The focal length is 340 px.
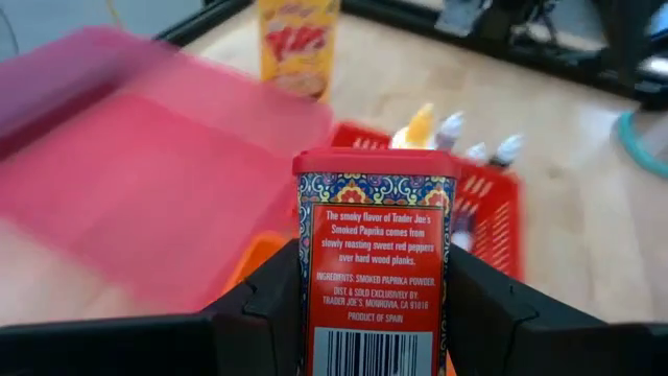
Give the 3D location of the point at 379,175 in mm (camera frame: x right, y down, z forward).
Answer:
(11, -4, 86)

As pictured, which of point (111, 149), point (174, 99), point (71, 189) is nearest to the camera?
point (71, 189)

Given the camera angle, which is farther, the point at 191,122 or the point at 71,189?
the point at 191,122

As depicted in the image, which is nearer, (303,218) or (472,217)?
(303,218)

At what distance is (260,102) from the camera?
0.974 ft

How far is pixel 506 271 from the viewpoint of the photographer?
0.692 ft

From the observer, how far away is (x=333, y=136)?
265 mm

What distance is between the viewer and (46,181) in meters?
0.271

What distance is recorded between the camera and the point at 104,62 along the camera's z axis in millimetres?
326

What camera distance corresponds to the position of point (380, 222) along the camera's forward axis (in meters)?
0.085

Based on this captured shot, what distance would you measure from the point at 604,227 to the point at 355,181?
13.25 inches

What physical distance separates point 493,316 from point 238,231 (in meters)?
0.225

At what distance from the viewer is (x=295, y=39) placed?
1.038 feet

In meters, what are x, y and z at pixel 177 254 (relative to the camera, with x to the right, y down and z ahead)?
(-0.116, 0.046, 0.246)

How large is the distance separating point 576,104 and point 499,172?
287mm

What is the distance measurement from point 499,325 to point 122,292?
0.789 feet

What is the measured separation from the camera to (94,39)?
1.008 feet
